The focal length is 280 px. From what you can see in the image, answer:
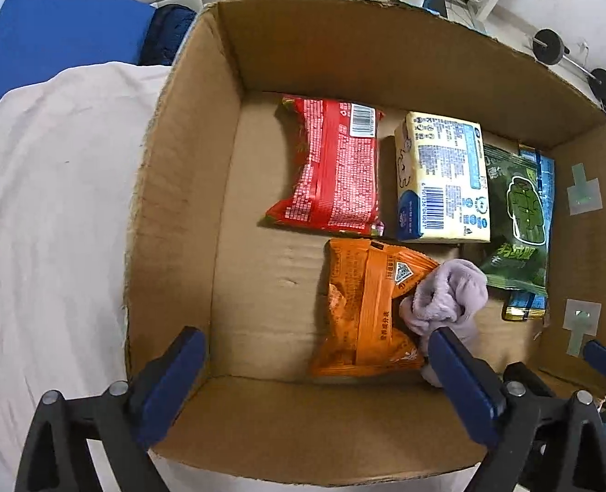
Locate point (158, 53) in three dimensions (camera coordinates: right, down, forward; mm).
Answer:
(-362, -470, 501)

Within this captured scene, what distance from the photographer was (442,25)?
0.122 meters

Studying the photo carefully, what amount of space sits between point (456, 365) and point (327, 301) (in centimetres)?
12.8

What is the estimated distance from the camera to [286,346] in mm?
202

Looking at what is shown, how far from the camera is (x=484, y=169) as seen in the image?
17.2 cm

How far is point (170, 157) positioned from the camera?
0.124 metres

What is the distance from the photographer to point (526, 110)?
0.166 meters

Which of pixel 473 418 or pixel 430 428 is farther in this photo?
pixel 430 428

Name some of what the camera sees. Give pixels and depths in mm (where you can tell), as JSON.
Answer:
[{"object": "red packet", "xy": [336, 169], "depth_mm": 182}, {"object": "open cardboard box", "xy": [185, 174], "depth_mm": 142}, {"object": "yellow-and-blue tissue pack", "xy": [444, 181], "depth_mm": 170}, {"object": "green wipes pack", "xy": [518, 220], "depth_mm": 165}, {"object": "blue mat", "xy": [52, 34]}, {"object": "lilac rolled cloth", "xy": [440, 300], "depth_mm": 158}]

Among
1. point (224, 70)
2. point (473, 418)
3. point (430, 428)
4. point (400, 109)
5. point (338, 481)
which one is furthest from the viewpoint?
point (400, 109)

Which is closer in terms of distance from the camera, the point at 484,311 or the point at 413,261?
the point at 413,261

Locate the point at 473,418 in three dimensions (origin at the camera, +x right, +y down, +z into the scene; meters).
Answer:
(0.055, 0.056, 0.066)

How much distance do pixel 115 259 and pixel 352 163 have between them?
0.215 m

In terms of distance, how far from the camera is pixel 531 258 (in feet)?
0.541

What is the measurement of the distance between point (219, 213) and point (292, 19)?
0.483 feet

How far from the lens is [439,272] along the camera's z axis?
0.163 meters

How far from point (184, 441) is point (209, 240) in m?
0.131

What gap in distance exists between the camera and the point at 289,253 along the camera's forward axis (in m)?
0.209
